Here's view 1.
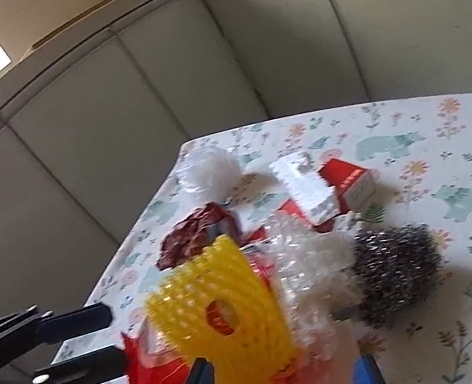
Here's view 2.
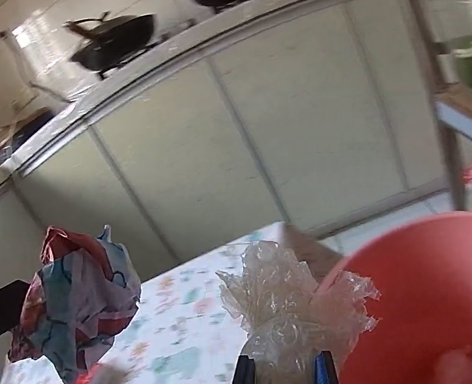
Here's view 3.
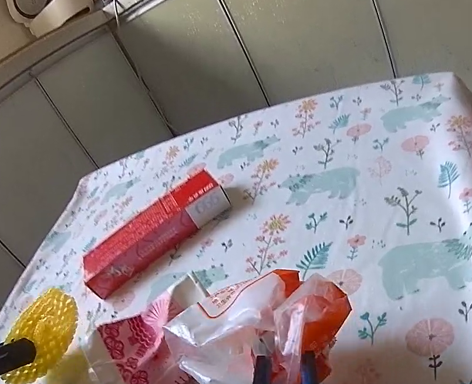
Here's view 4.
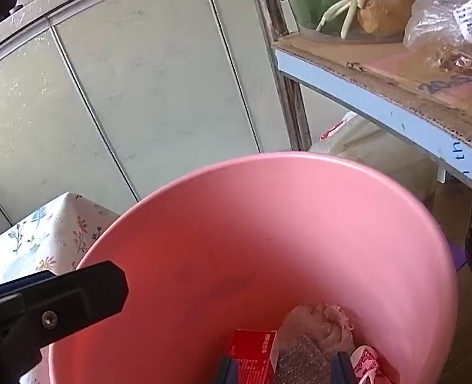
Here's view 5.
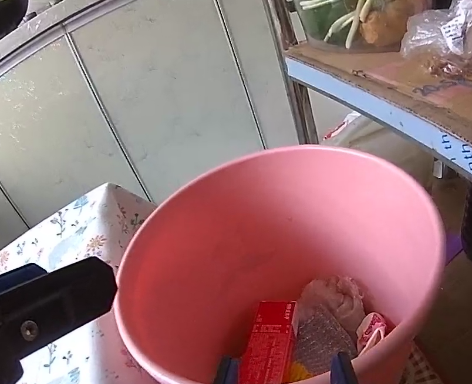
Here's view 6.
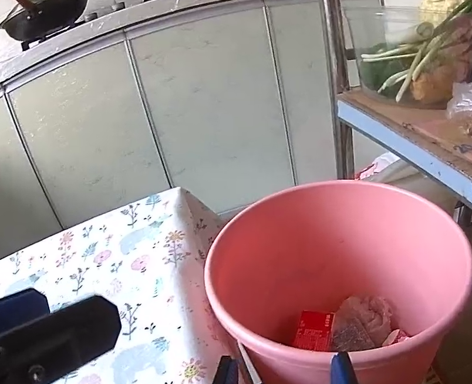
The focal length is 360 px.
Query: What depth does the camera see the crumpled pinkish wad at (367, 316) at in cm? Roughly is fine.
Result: 40cm.
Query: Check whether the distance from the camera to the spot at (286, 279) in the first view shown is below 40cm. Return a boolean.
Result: True
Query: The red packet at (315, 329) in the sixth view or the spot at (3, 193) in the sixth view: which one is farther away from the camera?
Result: The spot at (3, 193) in the sixth view.
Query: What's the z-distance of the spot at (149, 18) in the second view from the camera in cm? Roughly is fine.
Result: 117cm.
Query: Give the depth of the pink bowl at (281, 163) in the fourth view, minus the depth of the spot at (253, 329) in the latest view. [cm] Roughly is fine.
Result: -10cm.
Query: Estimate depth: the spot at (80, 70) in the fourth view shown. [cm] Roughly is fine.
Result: 86cm.
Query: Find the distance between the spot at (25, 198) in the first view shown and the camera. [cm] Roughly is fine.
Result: 66cm.
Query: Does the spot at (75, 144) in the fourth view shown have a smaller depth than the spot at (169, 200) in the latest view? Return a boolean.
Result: False
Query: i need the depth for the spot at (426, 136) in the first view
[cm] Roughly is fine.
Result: 31cm.
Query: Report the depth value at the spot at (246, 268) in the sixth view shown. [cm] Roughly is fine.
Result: 36cm.
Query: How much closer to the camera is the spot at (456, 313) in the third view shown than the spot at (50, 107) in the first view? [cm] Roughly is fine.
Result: 57cm.
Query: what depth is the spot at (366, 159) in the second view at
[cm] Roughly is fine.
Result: 106cm.
